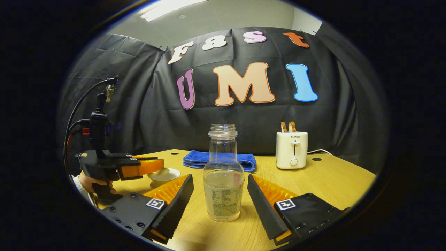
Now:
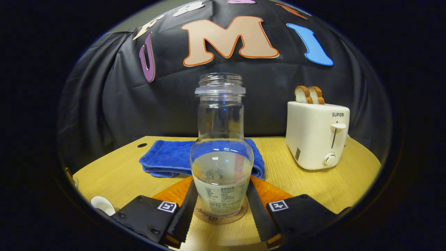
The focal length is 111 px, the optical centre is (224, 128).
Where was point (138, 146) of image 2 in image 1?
[171, 154]
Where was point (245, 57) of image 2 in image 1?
[253, 102]
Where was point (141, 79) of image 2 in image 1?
[178, 104]
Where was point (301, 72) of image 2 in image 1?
[289, 110]
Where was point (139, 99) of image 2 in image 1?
[175, 120]
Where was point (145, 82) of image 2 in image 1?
[181, 108]
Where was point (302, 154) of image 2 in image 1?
[278, 160]
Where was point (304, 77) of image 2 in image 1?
[291, 113]
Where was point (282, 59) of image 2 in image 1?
[276, 102]
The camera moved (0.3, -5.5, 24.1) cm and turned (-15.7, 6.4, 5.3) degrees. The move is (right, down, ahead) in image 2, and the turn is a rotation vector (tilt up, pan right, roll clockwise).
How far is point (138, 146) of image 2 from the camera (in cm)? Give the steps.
In image 1: (171, 154)
Lens distortion: too large to triangulate
Depth by eye ≈ 43.3 cm
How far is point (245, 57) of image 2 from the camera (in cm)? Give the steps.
In image 1: (253, 102)
Lens distortion: too large to triangulate
Depth by eye ≈ 31.9 cm
